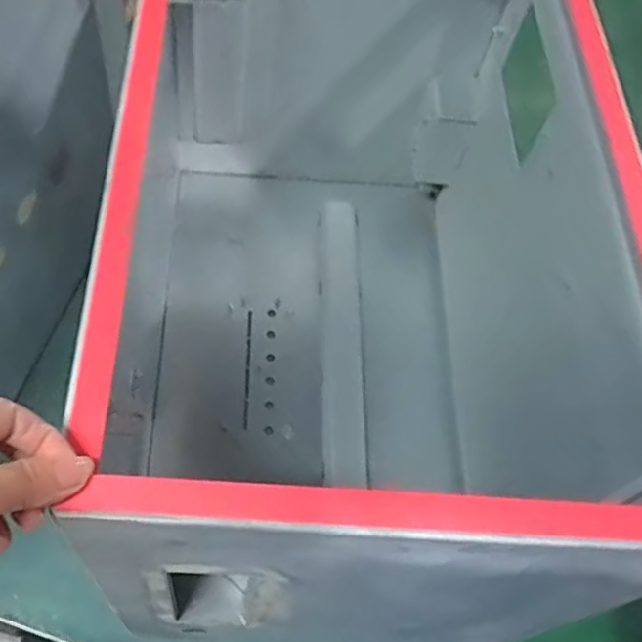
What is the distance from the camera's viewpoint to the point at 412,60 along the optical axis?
72.3 centimetres

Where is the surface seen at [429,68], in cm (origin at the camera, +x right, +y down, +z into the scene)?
(10.1, -24.0, 72.6)

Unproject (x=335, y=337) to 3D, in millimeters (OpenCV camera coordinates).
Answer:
(12, 22, 709)

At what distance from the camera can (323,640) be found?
53.4 cm

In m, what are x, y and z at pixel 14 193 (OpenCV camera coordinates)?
(-0.251, -0.101, 0.540)

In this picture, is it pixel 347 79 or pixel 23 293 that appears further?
pixel 347 79

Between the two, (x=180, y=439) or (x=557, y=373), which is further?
(x=180, y=439)

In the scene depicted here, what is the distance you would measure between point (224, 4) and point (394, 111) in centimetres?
22.9

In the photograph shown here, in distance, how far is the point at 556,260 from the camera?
49.7cm

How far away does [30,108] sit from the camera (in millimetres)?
531

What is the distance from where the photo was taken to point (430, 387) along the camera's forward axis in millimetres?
687

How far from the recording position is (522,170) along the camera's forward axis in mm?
583

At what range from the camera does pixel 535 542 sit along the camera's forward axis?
0.284 meters

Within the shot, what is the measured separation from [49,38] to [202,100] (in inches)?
7.09

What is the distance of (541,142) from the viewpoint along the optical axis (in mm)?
556

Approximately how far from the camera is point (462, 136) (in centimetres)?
71.0

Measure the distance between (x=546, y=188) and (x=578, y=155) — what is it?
0.146 ft

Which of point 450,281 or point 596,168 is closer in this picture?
point 596,168

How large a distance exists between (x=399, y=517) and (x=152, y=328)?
0.451m

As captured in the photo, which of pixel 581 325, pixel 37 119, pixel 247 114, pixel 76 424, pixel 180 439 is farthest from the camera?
pixel 247 114

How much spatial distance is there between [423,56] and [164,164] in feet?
0.949

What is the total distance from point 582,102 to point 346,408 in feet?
1.033

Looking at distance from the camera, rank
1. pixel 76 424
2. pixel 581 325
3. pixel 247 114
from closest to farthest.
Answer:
pixel 76 424, pixel 581 325, pixel 247 114
